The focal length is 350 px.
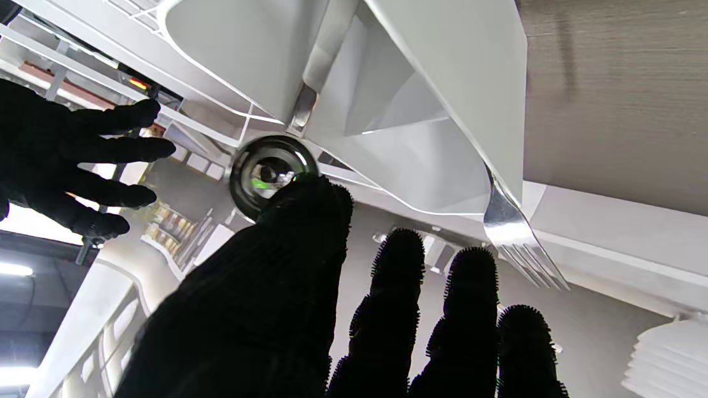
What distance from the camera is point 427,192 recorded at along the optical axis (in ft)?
0.60

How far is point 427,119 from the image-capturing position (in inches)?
4.60

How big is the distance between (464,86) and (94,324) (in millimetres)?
1097

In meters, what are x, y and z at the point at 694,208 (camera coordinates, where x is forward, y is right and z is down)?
(0.311, 0.309, 0.009)

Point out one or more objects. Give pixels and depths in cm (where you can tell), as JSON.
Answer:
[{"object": "holder", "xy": [420, 59], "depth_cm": 7.7}, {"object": "spoon", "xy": [270, 167]}]

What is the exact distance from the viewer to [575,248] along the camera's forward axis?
358mm

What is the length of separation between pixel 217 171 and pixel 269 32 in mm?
870

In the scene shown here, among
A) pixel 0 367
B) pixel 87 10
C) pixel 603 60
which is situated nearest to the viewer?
pixel 603 60

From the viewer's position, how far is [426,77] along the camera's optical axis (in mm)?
80

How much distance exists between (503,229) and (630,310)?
0.811ft

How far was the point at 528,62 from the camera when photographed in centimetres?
22.4

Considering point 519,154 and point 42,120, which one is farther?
point 42,120

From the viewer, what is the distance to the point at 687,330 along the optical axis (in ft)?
0.93

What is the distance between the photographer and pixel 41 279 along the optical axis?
3610mm

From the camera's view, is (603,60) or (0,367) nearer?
(603,60)

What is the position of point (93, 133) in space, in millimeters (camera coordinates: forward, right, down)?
(290, -218, -54)

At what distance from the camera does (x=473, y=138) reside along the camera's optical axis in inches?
4.07

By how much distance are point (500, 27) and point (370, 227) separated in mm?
397
